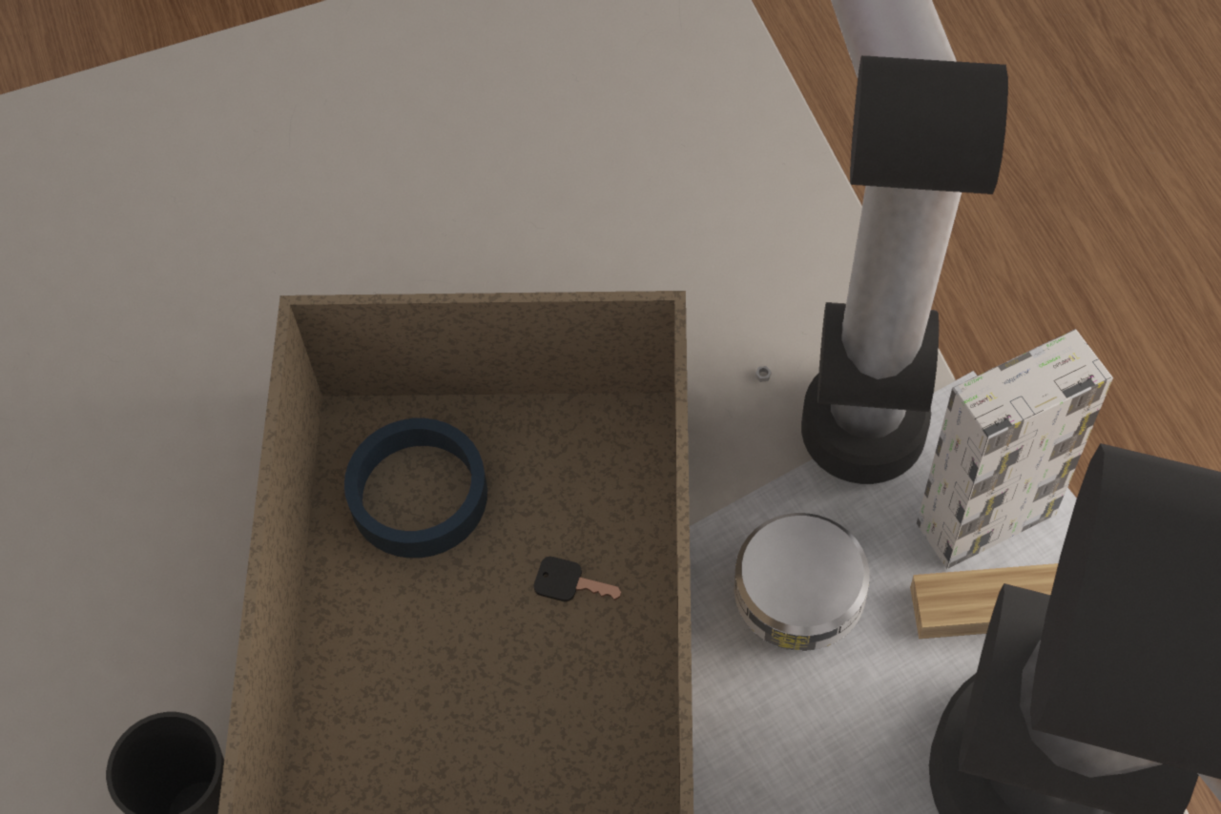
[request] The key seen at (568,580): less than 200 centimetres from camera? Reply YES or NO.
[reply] YES.
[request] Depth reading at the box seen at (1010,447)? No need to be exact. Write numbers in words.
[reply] One hundred three centimetres.
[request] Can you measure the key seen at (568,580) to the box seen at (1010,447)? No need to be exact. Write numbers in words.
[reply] Thirty centimetres.
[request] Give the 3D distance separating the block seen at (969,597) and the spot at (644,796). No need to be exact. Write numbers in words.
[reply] Twenty-four centimetres.
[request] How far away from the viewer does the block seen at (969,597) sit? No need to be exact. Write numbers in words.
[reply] One hundred thirteen centimetres.
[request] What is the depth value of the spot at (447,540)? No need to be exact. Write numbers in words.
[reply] One hundred seventeen centimetres.
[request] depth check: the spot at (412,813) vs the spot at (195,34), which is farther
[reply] The spot at (195,34).
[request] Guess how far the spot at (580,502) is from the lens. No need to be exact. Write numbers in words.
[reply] One hundred nineteen centimetres.
